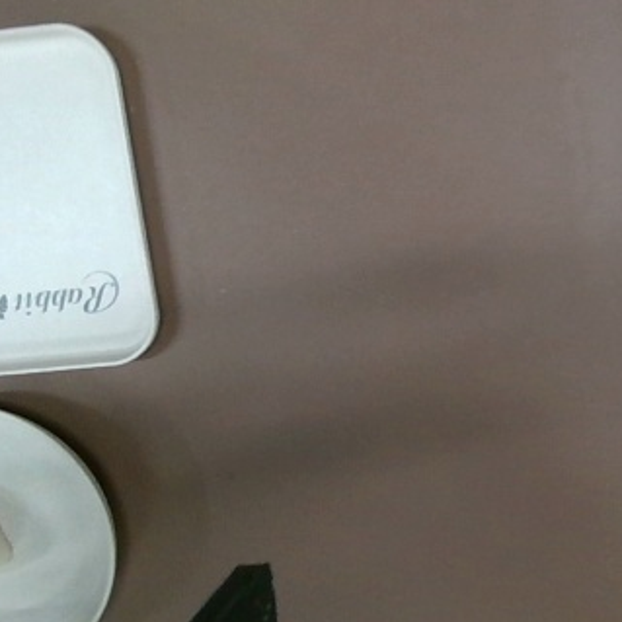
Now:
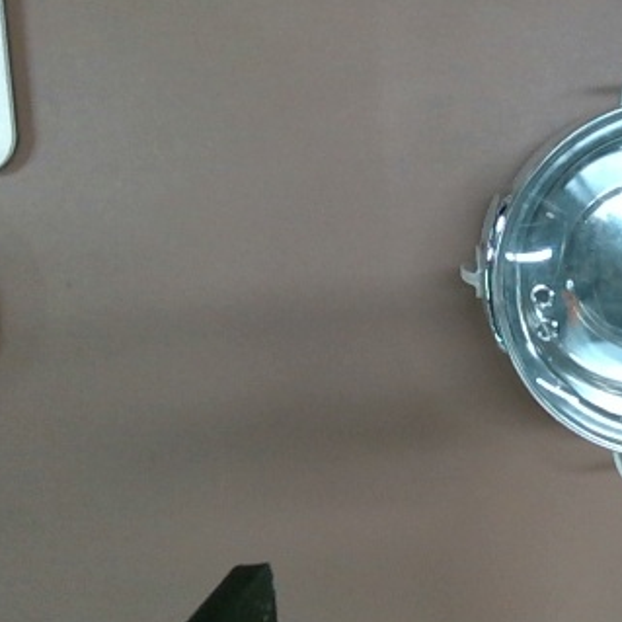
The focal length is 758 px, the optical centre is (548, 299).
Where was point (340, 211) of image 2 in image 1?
[544, 363]
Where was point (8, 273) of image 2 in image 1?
[163, 469]
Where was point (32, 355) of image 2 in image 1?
[197, 559]
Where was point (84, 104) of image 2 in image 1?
[233, 266]
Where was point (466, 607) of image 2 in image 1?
out of view
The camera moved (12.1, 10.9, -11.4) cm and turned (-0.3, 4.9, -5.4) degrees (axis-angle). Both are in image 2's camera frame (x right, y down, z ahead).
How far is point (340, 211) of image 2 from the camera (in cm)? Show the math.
In image 1: (544, 363)
Lens distortion: small
Corrected for the turn = (544, 363) rotated by (0.3, -4.9, 5.4) degrees = (473, 356)
Shift in y = 356 - 211 = 145 px
Pixels from centre = 356 - 299 = 57 px
Depth = (focal length * move down - pixels from centre * move ahead) / shift = (758 * 10.9 - 57 * (-11.4)) / 145 = (8262.2 - (-649.8)) / 145 = 8912 / 145 = 61.5 cm
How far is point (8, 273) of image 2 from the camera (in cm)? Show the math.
In image 1: (163, 469)
Lens distortion: too large to triangulate
Estimated depth: about 61.2 cm
